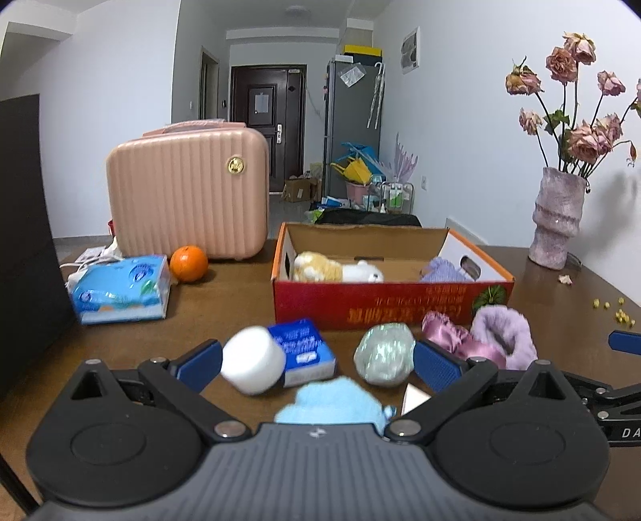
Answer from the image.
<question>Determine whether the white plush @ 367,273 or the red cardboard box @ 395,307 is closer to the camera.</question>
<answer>the red cardboard box</answer>
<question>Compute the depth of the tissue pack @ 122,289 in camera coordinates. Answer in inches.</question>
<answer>13.1 inches</answer>
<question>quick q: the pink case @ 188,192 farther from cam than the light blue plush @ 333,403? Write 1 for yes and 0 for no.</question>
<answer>1</answer>
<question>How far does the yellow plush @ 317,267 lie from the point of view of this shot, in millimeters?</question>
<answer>395 millimeters</answer>
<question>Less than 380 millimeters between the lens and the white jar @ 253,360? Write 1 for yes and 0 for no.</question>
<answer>1</answer>
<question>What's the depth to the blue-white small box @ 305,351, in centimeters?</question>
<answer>29.1 centimeters</answer>
